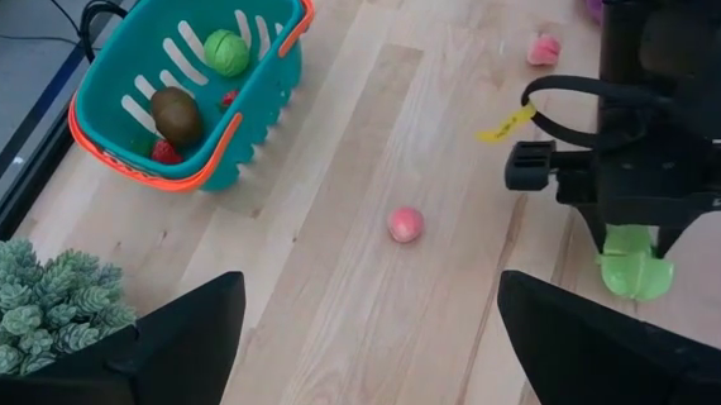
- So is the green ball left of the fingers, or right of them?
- Looks like left.
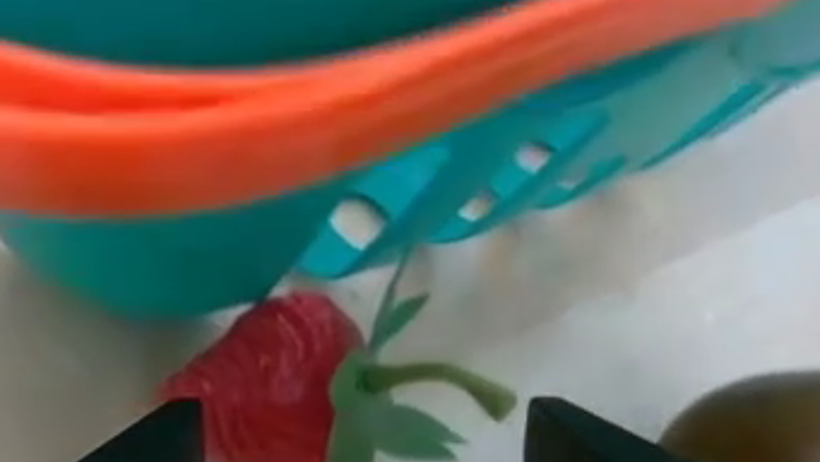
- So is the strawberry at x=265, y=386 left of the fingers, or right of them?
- Looks like left.
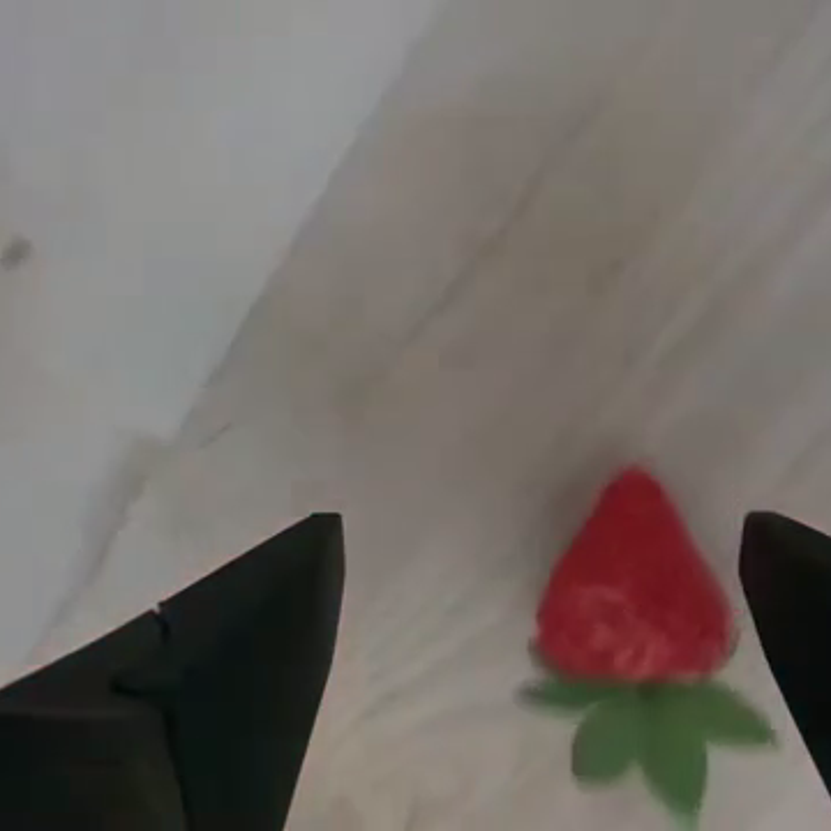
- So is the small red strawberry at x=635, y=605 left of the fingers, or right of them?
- Looks like right.
